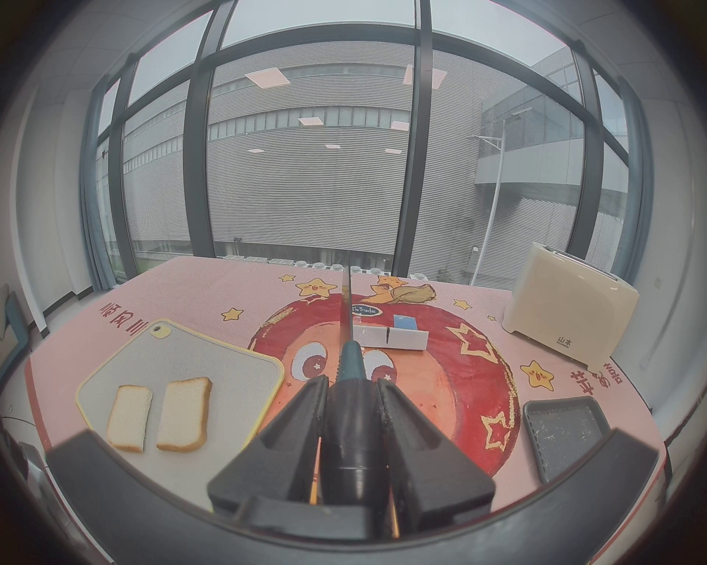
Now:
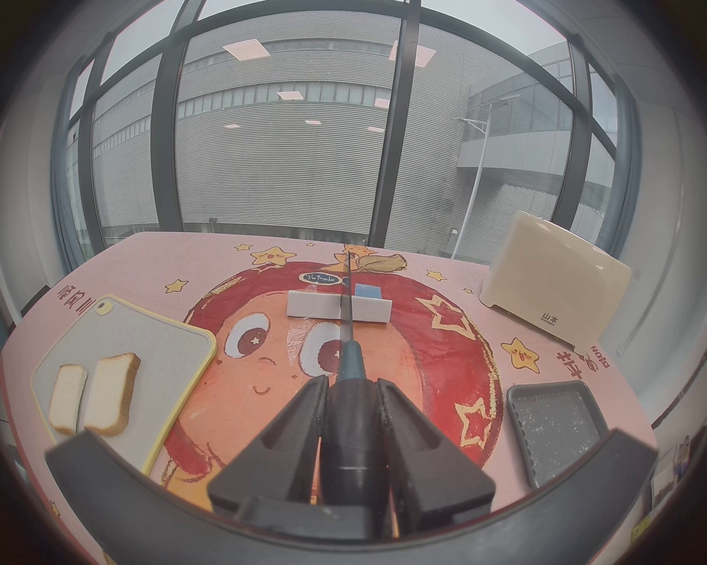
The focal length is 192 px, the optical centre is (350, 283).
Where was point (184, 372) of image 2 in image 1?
[259, 394]
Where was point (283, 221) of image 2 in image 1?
[311, 246]
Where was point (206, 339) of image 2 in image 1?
[274, 365]
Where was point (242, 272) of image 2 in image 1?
[292, 303]
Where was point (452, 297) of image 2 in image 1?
[477, 325]
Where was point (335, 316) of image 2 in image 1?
[381, 344]
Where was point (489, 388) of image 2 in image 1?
[509, 404]
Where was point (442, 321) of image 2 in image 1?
[469, 347]
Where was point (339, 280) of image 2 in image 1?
[379, 312]
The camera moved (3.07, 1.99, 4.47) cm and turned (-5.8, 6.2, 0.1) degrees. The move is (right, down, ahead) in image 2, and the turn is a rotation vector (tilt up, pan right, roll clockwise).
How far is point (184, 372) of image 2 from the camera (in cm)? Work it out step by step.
Same point in image 1: (259, 394)
Lens distortion: too large to triangulate
Depth by eye ≈ 12.2 cm
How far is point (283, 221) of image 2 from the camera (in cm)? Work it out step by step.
Same point in image 1: (311, 246)
Lens distortion: small
With the camera's turn undone = (311, 246) rotated by (5.8, -6.2, -0.1) degrees = (287, 224)
Disparity in x = 287 − 283 = 4 px, too small to triangulate
Depth by eye ≈ 113.5 cm
